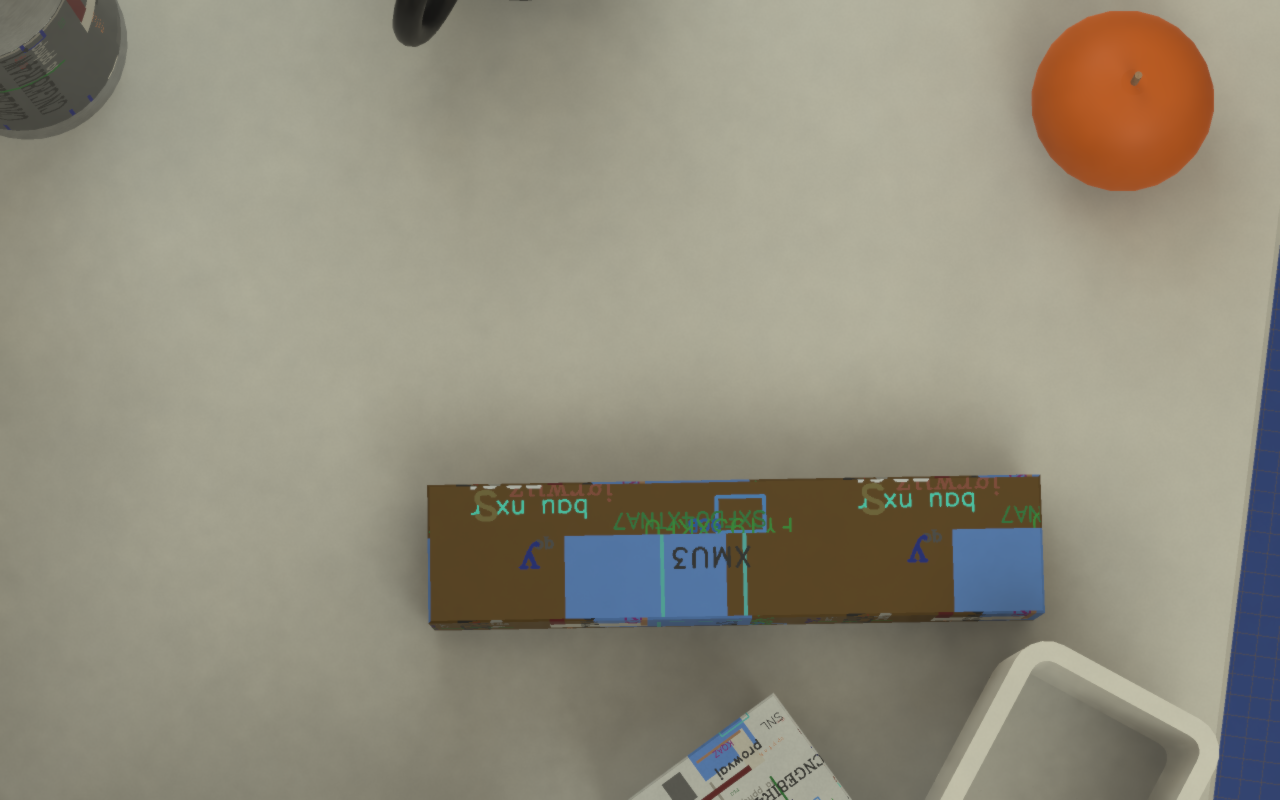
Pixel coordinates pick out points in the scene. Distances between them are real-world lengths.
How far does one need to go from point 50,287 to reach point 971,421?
322 mm

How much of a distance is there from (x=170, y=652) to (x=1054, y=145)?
34.6 cm

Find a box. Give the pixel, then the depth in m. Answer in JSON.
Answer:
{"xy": [735, 552], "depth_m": 1.130}

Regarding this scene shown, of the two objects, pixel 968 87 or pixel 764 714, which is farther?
pixel 968 87

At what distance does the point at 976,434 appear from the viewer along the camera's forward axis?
1.172 metres

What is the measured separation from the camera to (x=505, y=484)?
1134 millimetres

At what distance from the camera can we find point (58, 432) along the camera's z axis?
1173 millimetres

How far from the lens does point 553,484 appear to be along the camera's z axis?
1.134 meters

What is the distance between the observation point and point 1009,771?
1154 mm

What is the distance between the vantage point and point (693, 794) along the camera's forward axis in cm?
110.3

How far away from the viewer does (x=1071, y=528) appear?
1.168 meters

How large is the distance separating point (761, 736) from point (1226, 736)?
1.041 m

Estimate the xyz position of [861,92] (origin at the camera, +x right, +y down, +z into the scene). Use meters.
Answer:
(0.077, -0.107, 1.188)

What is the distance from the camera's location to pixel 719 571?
1.129 metres

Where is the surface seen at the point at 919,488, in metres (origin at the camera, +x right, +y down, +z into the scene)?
(0.093, 0.029, 1.133)

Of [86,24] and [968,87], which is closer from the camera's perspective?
[86,24]

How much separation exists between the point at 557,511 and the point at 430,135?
14.7cm
